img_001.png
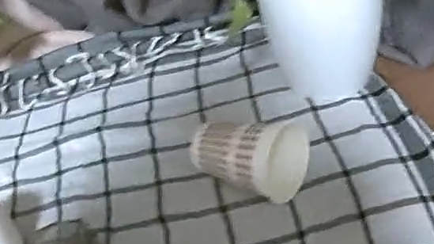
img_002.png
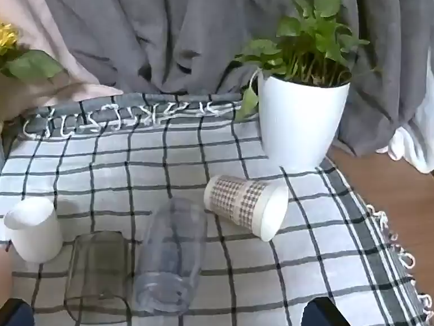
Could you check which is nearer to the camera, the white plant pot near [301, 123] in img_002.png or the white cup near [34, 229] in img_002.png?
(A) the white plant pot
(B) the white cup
(B) the white cup
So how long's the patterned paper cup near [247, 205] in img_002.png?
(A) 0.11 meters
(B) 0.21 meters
(A) 0.11 meters
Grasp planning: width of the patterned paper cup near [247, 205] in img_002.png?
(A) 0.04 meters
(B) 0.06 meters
(B) 0.06 meters
